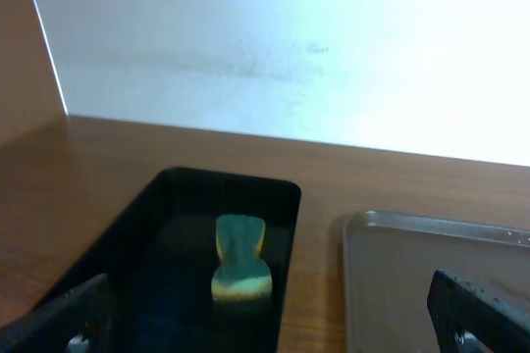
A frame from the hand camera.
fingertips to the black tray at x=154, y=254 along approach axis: 8.2 inches
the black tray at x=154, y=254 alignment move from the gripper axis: 5.3 inches to the left, 6.3 inches down
